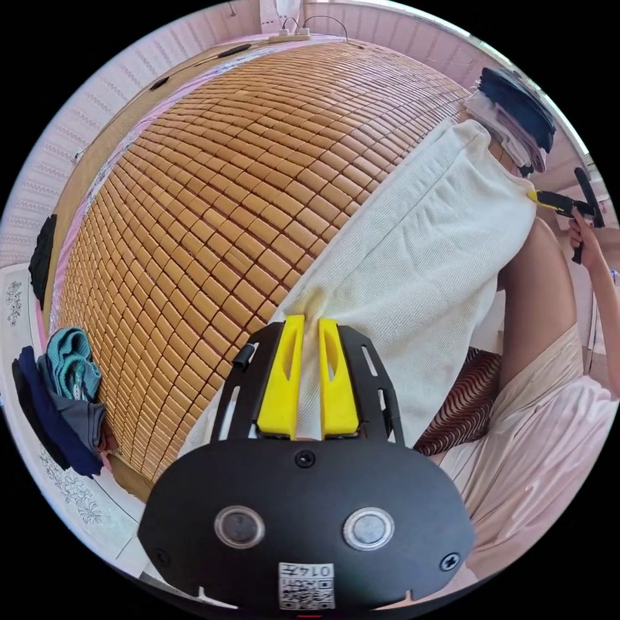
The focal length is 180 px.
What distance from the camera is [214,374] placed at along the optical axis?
22.9 centimetres

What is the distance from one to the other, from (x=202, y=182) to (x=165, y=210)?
0.278ft

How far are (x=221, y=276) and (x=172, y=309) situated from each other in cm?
10.2

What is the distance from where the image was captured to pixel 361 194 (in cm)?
21.4

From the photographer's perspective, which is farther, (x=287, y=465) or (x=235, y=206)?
(x=235, y=206)

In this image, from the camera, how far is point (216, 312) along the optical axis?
0.229 meters

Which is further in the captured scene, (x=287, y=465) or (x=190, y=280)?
(x=190, y=280)

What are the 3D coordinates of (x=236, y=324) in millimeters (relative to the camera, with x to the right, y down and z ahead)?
(-101, 10, 228)

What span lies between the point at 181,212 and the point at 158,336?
20.8cm

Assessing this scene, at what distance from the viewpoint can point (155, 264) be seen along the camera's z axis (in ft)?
0.752

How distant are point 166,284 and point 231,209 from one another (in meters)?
0.156

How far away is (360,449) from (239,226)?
10.71 inches

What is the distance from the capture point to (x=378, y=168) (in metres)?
0.210

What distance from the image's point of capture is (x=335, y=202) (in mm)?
219

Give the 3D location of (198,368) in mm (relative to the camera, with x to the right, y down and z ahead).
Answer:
(-168, 76, 231)

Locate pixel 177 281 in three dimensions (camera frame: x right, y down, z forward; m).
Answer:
(-0.206, -0.053, 0.230)

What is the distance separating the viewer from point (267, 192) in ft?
0.730

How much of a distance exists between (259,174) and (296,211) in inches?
3.85

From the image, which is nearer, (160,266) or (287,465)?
(287,465)

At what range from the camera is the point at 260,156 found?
220 millimetres

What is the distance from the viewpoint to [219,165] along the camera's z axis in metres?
0.219
